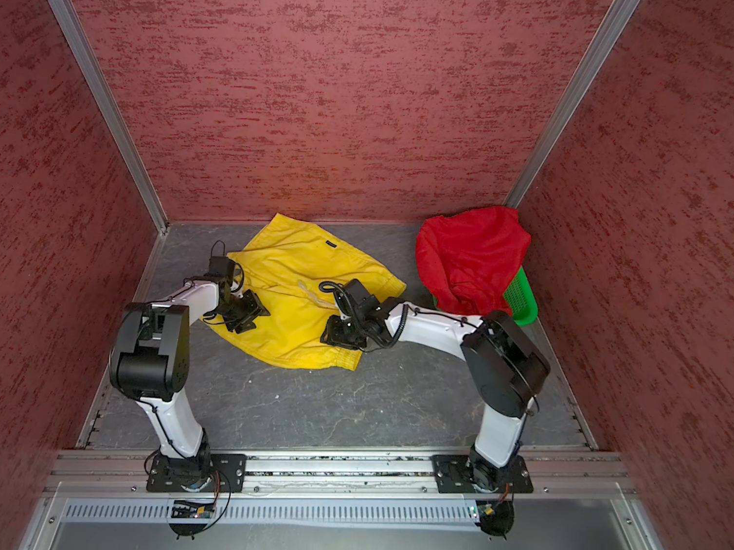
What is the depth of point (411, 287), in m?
1.072
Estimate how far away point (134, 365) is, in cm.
49.7
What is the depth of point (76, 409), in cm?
83.7
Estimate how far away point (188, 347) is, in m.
0.545
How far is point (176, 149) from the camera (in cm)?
104.8
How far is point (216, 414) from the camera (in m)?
0.833
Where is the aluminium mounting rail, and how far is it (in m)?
(560, 474), 0.771 m
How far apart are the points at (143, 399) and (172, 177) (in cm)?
78.3
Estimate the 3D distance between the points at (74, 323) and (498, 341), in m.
0.885
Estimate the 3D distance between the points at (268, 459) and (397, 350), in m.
0.413
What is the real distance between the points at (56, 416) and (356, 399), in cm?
67.0
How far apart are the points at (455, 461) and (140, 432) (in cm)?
70.6
